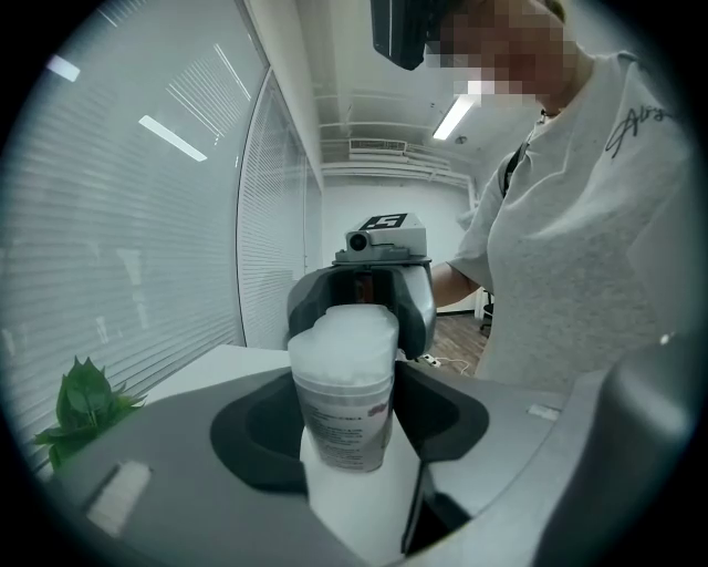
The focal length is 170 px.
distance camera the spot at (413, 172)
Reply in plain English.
It's about 2.44 m away.
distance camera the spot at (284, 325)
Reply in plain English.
It's about 1.10 m away.
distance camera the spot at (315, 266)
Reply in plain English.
It's about 2.19 m away.
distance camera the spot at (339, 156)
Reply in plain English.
It's about 2.45 m away.
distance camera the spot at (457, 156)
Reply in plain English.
It's about 2.29 m away.
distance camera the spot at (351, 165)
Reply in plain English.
It's about 2.30 m away.
